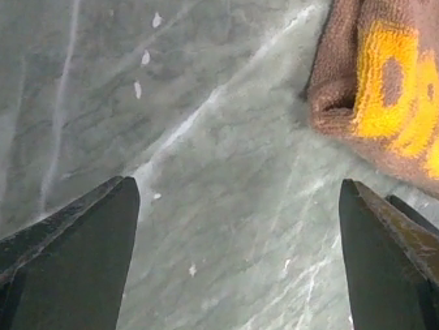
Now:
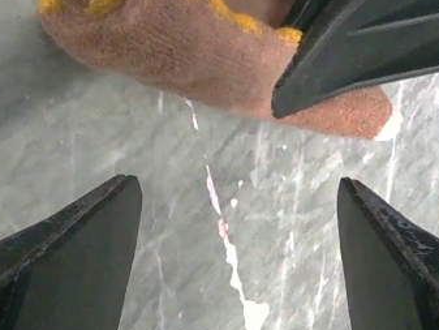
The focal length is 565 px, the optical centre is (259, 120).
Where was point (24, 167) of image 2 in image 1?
[257, 178]
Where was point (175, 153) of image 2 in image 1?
hidden
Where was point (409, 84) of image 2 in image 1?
out of view
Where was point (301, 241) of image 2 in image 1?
hidden
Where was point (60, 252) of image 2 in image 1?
on the gripper
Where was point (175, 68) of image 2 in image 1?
moved
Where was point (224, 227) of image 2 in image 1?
hidden
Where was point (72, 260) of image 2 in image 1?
on the gripper
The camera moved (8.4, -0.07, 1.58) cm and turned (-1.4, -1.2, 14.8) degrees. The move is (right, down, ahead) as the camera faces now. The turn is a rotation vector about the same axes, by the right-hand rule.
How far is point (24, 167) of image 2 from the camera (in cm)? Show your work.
Match in image 1: (257, 178)
Lens distortion: small
Corrected for the turn = (257, 178) rotated by (1.4, 1.2, -14.8) degrees = (282, 161)
Shift in x = 282 - 24 = 258 px
Pixels from centre = 282 - 259 = 23 px
Depth = (focal length * move right - pixels from centre * move ahead) / shift = (565 * 8.4 - 23 * 1.58) / 258 = (4746 - 36.34) / 258 = 4709.66 / 258 = 18.3 cm
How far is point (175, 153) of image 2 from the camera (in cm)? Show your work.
Match in image 1: hidden, so can't triangulate
Depth by eye ≈ 22.1 cm
